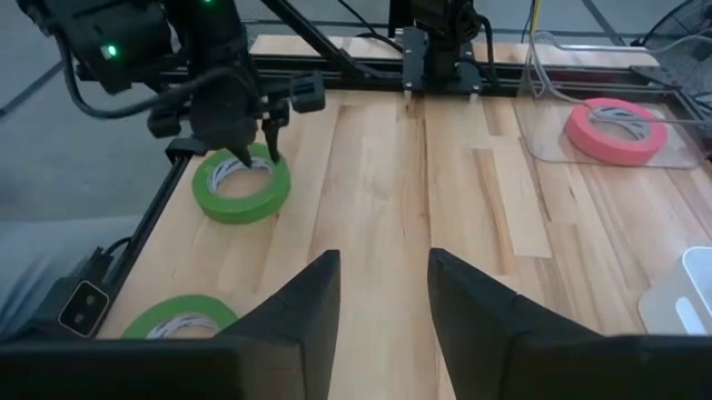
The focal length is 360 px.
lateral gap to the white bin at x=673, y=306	271 mm right.
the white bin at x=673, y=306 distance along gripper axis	168 mm.
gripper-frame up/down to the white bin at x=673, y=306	141 mm down.
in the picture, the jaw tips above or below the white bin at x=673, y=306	Above.
